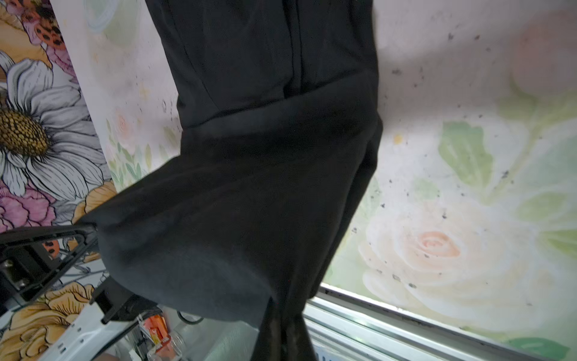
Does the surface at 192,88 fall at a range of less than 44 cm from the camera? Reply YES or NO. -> YES
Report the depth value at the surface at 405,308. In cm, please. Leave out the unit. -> 21.5
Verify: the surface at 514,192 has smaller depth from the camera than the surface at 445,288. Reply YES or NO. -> YES
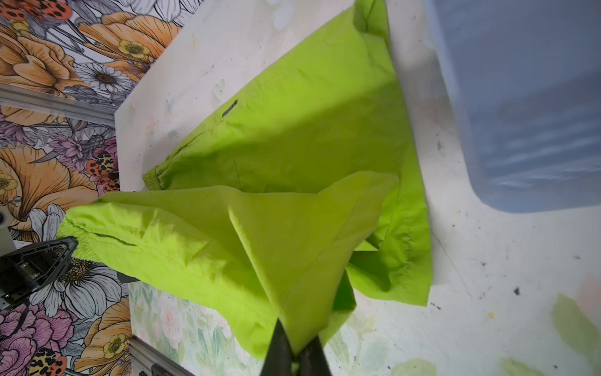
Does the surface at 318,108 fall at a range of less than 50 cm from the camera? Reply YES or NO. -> YES
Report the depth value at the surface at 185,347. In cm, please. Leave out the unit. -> 48.6
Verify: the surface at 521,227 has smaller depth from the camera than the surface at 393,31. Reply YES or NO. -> YES
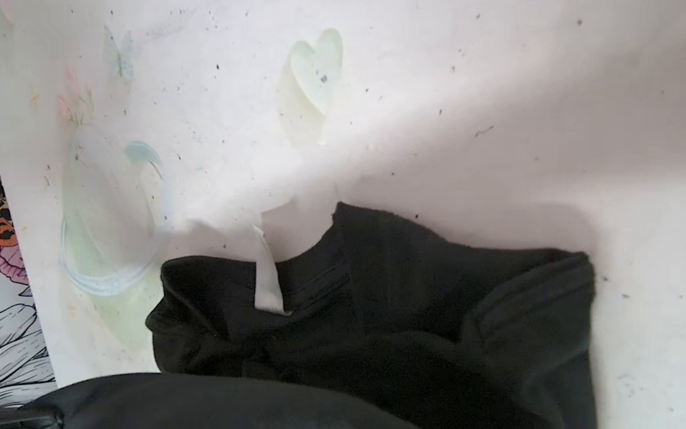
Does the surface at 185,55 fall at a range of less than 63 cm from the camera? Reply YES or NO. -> YES
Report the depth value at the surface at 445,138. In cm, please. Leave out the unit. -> 15.7
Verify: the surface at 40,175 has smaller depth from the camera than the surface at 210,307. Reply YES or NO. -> NO
